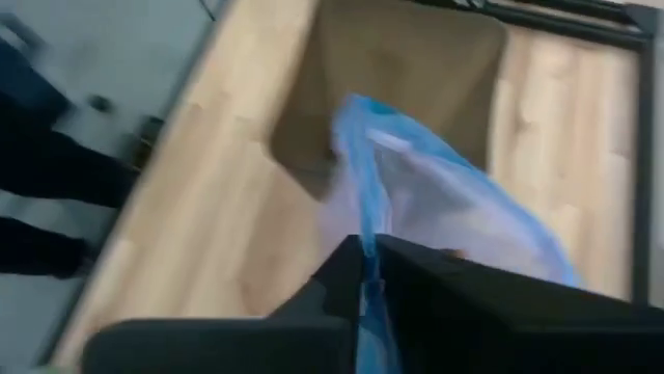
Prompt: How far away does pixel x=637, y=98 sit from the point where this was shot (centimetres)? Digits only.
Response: 54.9

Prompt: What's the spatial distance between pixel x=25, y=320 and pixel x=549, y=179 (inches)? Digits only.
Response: 61.8

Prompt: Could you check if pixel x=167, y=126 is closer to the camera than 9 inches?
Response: Nope.

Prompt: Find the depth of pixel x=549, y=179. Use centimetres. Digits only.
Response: 51.1

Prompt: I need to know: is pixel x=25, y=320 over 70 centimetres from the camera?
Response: Yep.

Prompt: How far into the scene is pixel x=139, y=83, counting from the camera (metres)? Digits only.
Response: 1.459

